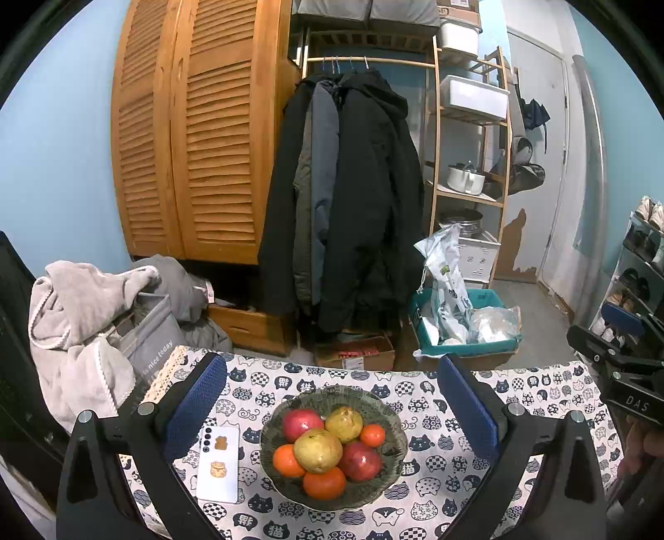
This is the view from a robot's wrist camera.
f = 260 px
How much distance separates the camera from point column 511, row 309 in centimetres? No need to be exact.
The depth is 62 cm.
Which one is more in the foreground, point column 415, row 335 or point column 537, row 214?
The closer one is point column 415, row 335.
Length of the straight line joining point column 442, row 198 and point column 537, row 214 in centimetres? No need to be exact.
It's about 112 cm.
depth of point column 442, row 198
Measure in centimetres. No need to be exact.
Approximately 103 cm.
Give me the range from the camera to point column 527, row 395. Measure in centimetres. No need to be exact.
Estimated at 43 cm.
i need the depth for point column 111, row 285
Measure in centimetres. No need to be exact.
Close to 49 cm.
